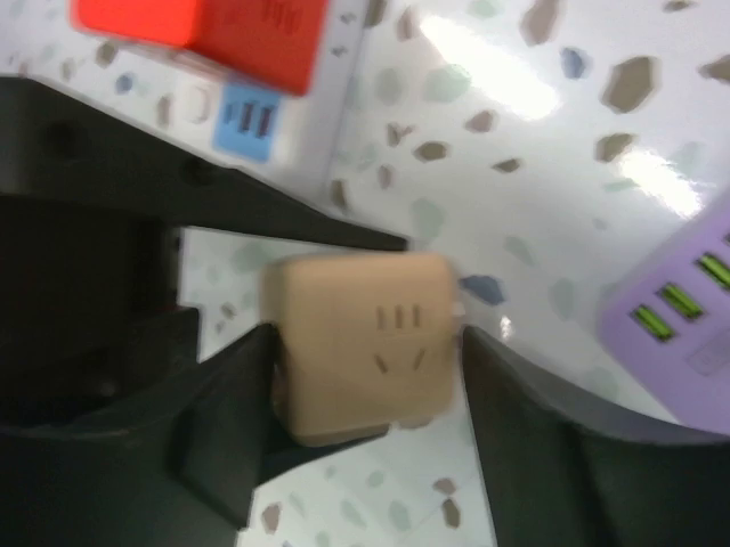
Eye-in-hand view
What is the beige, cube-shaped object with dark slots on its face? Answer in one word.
Adapter
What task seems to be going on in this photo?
A beige plug adapter is being picked up or moved among power strips.
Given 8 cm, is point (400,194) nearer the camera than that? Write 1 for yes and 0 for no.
0
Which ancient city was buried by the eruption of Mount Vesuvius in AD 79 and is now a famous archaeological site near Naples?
The city was Pompeii.
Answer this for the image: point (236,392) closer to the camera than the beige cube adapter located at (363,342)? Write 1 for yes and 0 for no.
1
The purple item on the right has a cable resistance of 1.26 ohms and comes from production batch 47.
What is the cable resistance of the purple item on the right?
The cable resistance of the purple item is 1.26 ohms.
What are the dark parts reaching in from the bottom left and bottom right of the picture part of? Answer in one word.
Gripper
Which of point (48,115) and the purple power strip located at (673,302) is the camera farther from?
the purple power strip located at (673,302)
